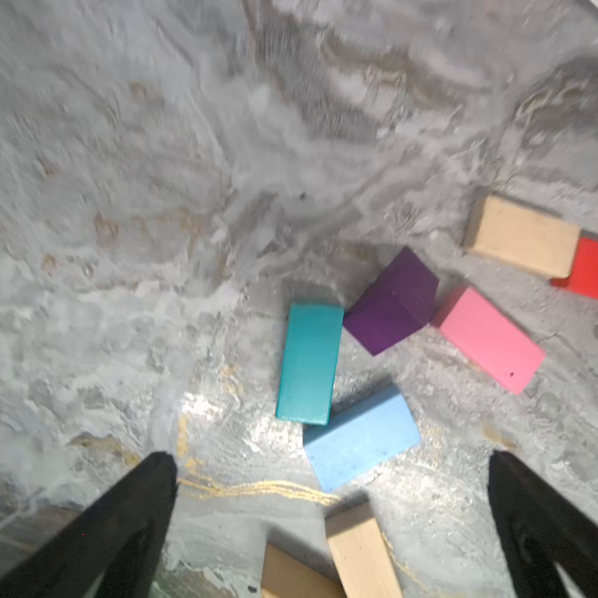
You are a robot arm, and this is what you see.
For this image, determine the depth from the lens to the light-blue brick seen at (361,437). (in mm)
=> about 185 mm
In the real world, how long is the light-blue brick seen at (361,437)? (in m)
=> about 0.061 m
